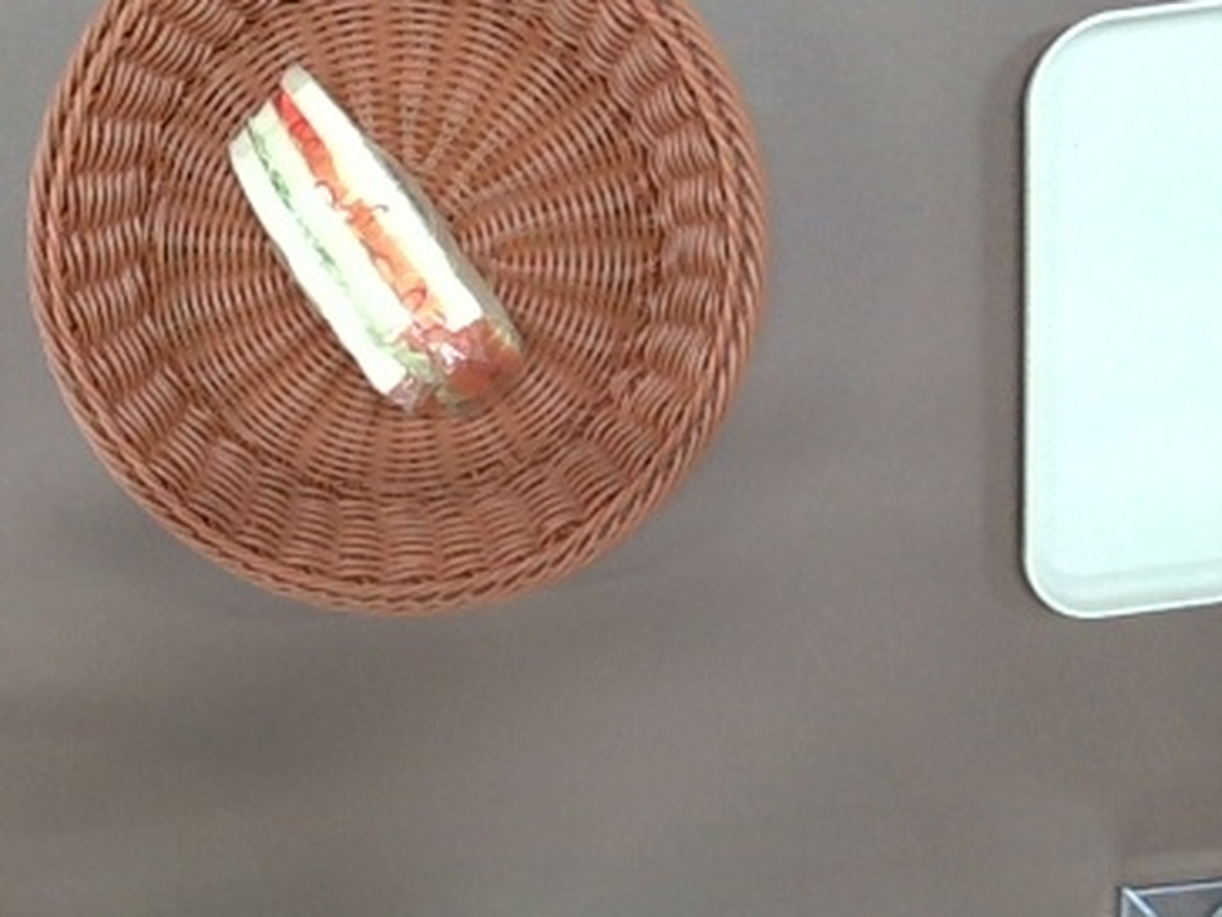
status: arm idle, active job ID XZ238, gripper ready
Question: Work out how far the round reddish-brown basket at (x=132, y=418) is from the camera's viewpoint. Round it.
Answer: 22 inches

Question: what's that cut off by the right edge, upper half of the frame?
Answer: a pale, rounded-corner tray

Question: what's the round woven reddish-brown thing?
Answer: a wicker basket

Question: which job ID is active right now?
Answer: The active job ID is XZ238.

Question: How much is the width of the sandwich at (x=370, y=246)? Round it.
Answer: 2 inches

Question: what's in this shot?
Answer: A wrapped sandwich sits in a round wicker basket on a grayish-brown surface, with part of a pale tray and the corner of a clear item at the edge of view.

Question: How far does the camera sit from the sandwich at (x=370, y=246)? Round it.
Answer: 18 inches

